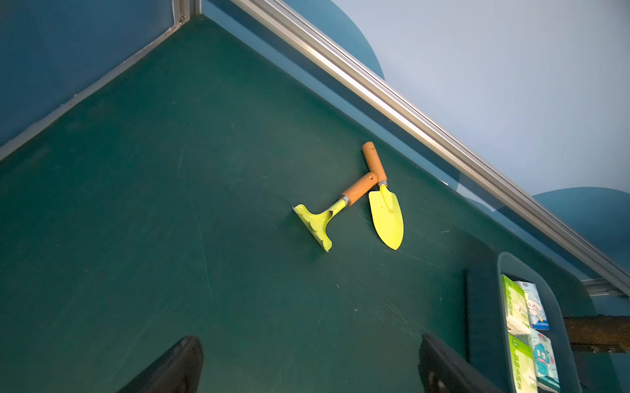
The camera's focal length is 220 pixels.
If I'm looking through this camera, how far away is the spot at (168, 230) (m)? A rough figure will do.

0.23m

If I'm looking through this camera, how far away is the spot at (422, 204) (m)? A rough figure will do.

0.42m

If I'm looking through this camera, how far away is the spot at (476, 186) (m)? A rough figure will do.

0.50m

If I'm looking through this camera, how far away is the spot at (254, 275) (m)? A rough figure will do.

0.25m

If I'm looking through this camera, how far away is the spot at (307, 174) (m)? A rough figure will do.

0.33m

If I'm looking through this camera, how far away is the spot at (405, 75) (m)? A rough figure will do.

0.40m

